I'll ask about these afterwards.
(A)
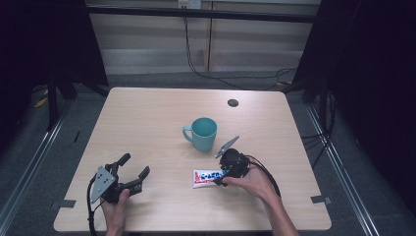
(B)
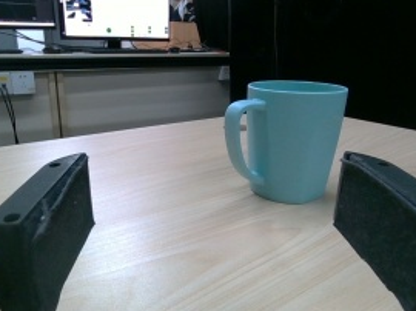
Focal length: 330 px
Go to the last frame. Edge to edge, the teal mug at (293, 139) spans 98 mm.
